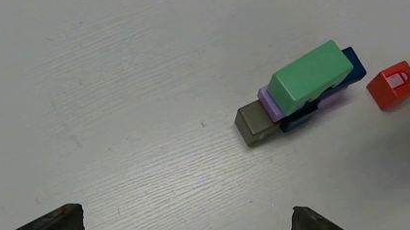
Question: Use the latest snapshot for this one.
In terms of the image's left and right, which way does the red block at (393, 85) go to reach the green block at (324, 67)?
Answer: left

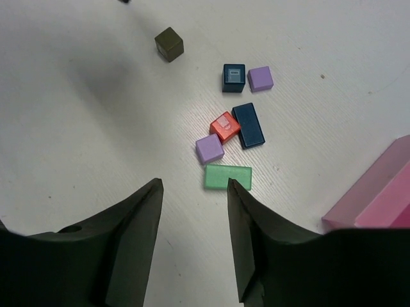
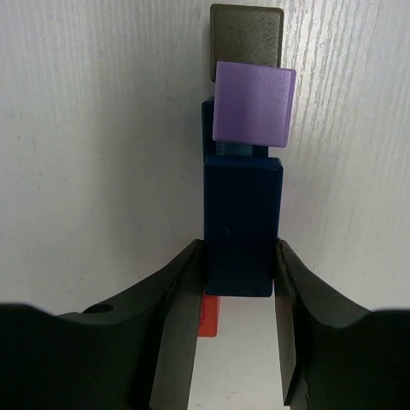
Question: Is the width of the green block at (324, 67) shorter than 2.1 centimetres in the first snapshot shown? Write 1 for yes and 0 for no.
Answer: 0

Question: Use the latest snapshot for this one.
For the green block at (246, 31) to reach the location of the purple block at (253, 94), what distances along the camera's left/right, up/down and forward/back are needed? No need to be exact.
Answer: 0 centimetres to the right, then 3 centimetres down, then 0 centimetres back

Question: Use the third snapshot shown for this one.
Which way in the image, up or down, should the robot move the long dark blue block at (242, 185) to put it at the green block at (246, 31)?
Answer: up

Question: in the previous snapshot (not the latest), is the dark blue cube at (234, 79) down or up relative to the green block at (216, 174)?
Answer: up

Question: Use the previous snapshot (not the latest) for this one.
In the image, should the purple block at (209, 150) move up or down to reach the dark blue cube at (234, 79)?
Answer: up

